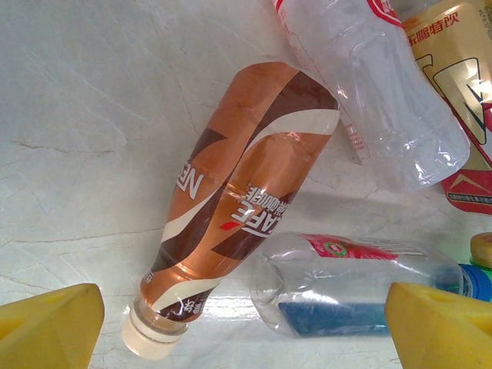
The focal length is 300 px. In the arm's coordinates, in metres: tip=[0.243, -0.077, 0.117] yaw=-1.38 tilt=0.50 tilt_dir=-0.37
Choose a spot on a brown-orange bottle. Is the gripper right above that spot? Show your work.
Brown-orange bottle: pixel (274, 121)
Where the gripper would land: (212, 257)
Offset right in the picture ~ 0.025 m
Offset up in the picture ~ 0.062 m
Picture right, in the arm's axes = (cos(yaw), sin(yaw)) = (cos(-1.38), sin(-1.38)) = (0.190, -0.982)
Picture up, in the arm's axes = (-sin(yaw), cos(yaw)) = (0.982, 0.190)
Move = offset right * picture right + offset up * picture up = 0.025 * (0.190, -0.982) + 0.062 * (0.982, 0.190) = (0.066, -0.013) m
Target = tip + move = (0.243, -0.077) + (0.066, -0.013) = (0.309, -0.090) m
Length of the move = sqrt(0.066**2 + (-0.013)**2) = 0.067 m
Lined up (within 0.02 m)? 0.067 >= 0.02, so no
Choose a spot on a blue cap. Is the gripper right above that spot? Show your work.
Blue cap: pixel (477, 284)
Where the gripper would land: (212, 257)
Offset right in the picture ~ 0.181 m
Offset up in the picture ~ -0.035 m
Picture right, in the arm's axes = (cos(yaw), sin(yaw)) = (cos(-1.38), sin(-1.38)) = (0.190, -0.982)
Picture up, in the arm's axes = (-sin(yaw), cos(yaw)) = (0.982, 0.190)
Move = offset right * picture right + offset up * picture up = 0.181 * (0.190, -0.982) + (-0.035) * (0.982, 0.190) = (0.000, -0.184) m
Target = tip + move = (0.243, -0.077) + (0.000, -0.184) = (0.243, -0.261) m
Length of the move = sqrt(0.000**2 + (-0.184)**2) = 0.184 m
Lined up (within 0.02 m)? 0.184 >= 0.02, so no
